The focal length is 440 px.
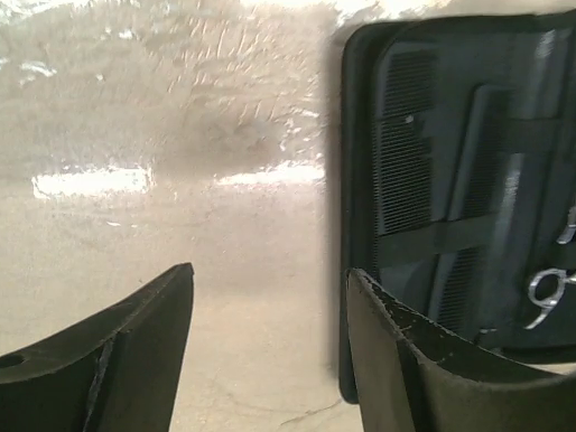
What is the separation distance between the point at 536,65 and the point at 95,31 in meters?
0.208

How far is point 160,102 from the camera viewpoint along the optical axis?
0.193 meters

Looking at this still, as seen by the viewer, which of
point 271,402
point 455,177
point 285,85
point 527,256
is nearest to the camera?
point 285,85

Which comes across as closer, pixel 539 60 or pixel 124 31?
pixel 124 31

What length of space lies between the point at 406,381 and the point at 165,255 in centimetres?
17.1

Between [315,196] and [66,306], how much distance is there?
140mm

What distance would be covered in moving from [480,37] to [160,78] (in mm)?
147

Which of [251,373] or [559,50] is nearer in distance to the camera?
[559,50]

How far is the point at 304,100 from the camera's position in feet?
0.670

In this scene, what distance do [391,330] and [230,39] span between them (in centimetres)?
14.7

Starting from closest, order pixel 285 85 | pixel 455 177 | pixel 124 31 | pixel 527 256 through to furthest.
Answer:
pixel 124 31, pixel 285 85, pixel 455 177, pixel 527 256

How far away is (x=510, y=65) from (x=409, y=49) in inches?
2.37

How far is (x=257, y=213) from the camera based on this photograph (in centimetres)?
22.4

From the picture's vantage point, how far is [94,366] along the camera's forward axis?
7.5 centimetres

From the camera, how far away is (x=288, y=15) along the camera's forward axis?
0.188 meters

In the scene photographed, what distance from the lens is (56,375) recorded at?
0.208 ft

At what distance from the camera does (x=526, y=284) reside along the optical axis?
26.7 cm

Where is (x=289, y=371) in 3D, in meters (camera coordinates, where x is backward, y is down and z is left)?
(-0.271, 0.095, -0.001)

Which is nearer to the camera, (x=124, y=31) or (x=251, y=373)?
(x=124, y=31)

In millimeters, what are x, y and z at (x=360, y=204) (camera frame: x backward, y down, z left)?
(-216, -6, -36)

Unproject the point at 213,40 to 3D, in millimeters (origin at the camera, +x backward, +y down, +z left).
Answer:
(-187, -76, 32)

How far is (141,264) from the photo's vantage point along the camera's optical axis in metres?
0.224

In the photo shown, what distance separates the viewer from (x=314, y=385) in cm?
28.0
